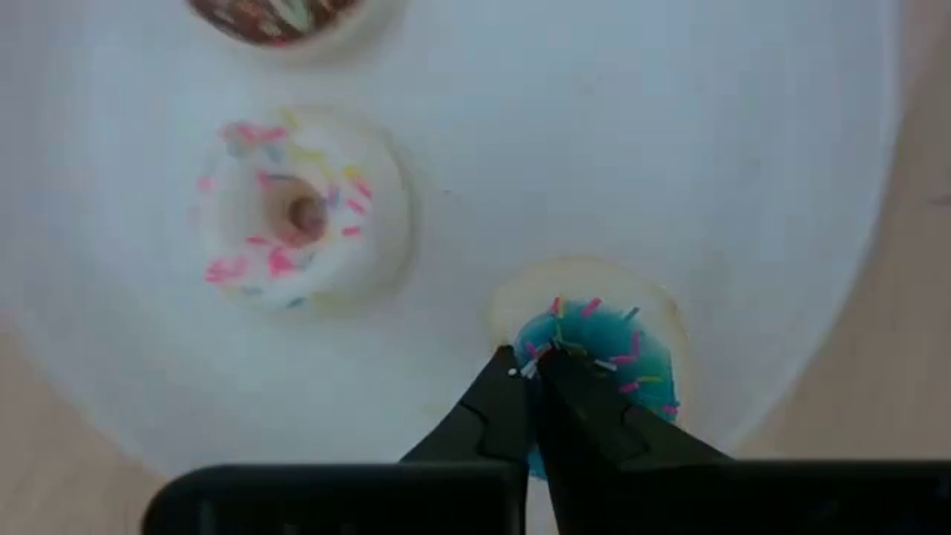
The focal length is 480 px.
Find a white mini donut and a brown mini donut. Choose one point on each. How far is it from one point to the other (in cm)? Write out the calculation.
White mini donut: at (302, 187), depth ≈ 11.3 cm
Brown mini donut: at (269, 23), depth ≈ 9.9 cm
Gap in the image plane ≈ 3.2 cm
Depth gap = 11.3 − 9.9 = 1.4 cm
Distance = √(gap in the image plane² + depth gap²) = √(3.2² + 1.4²) = 3.5 cm
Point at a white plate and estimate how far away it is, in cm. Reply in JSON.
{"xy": [651, 134], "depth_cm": 11.3}
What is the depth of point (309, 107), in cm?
11.0
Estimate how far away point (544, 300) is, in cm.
11.5
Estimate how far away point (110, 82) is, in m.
0.108
